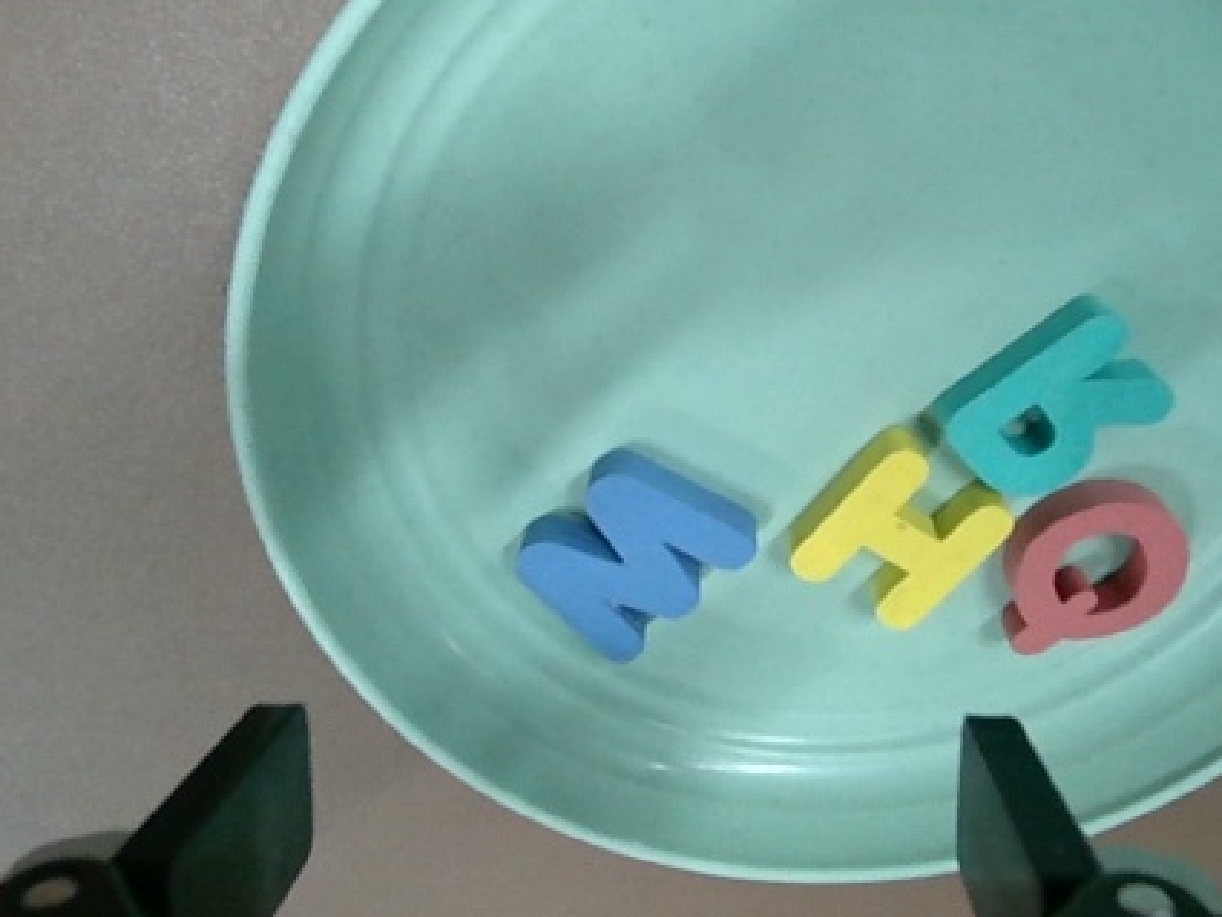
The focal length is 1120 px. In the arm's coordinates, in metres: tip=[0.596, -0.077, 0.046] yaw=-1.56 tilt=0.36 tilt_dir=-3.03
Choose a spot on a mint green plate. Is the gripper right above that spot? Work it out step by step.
Mint green plate: at (892, 24)
Spot straight below the gripper: (640, 600)
Gap right in the image ≈ 0.042 m
Gap up in the image ≈ 0.099 m
Image right, in the arm's axes = (cos(yaw), sin(yaw)) = (cos(-1.56), sin(-1.56)) = (0.011, -1.000)
Image up, in the arm's axes = (-sin(yaw), cos(yaw)) = (1.000, 0.011)
Move = gap right × image right + gap up × image up = 0.042 × (0.011, -1.000) + 0.099 × (1.000, 0.011) = (0.099, -0.041) m
New position = tip + move = (0.596, -0.077) + (0.099, -0.041) = (0.695, -0.118) m
Length of the move = √(0.099² + (-0.041)²) = 0.107 m
Lined up (within 0.02 m)? 0.107 ≥ 0.02, so no
